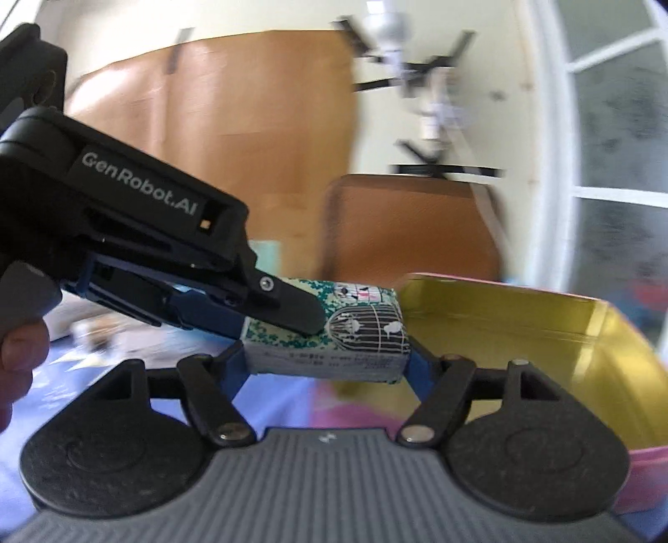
Operator: What depth does the camera see the point at (511, 164) at? Answer in a sentence.
Robot: Measured from the camera, the point at (511, 164) is 21.4 inches away.
Operator: Is it the point at (256, 391) or the point at (238, 158) that's farther from the camera? Answer in a sentence.
Robot: Ranking the point at (256, 391) and the point at (238, 158) by depth, the farther comes out as the point at (238, 158).
Operator: Which is the more faraway one, the point at (471, 120) or the point at (100, 336)? Answer in a sentence.
Robot: As for the point at (471, 120) and the point at (100, 336), the farther away is the point at (471, 120).
Operator: Give me the range from the camera to the point at (325, 136). Answer in a sentence.
Robot: The distance between the lens and the point at (325, 136) is 21.6 inches.
Operator: Under 40 inches from the camera, the point at (345, 48)?
Robot: Yes.
Operator: How far do you reckon the point at (325, 136) is from the point at (238, 158)? Answer in a sentence.
Robot: The distance separating the point at (325, 136) and the point at (238, 158) is roughly 6.8 inches.
